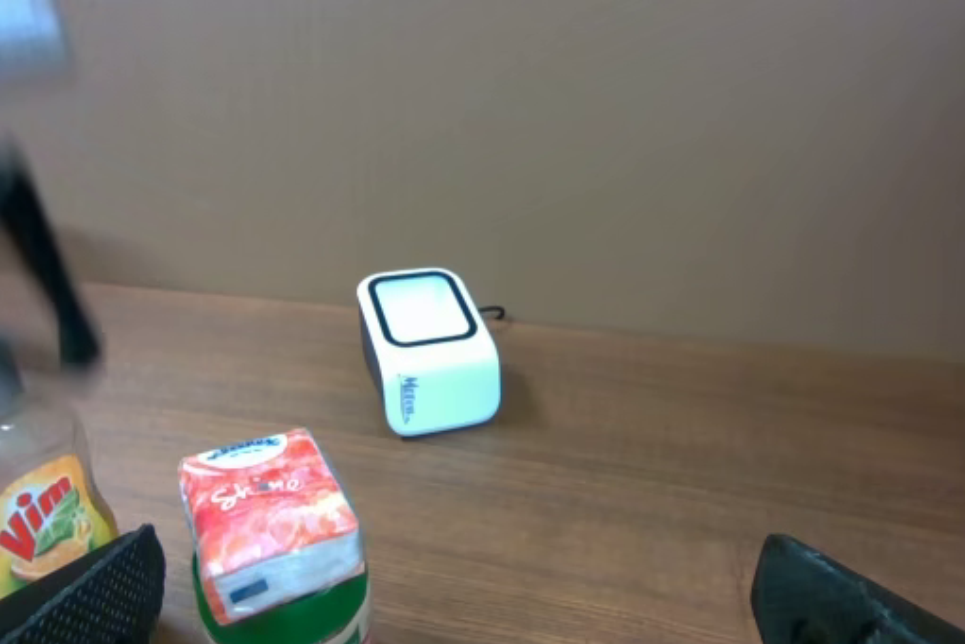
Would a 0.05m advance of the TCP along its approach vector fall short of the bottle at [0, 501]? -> yep
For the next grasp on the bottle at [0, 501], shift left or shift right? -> left
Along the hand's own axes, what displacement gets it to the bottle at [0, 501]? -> left: 0.173m; down: 0.079m; forward: 0.109m
